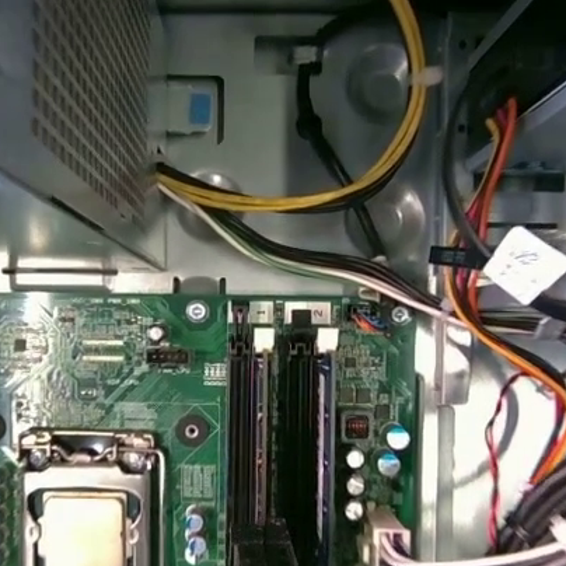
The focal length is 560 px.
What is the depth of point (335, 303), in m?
0.20
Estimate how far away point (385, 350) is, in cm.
19.9
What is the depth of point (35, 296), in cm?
20.3
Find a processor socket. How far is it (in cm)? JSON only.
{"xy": [86, 534], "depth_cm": 19.7}
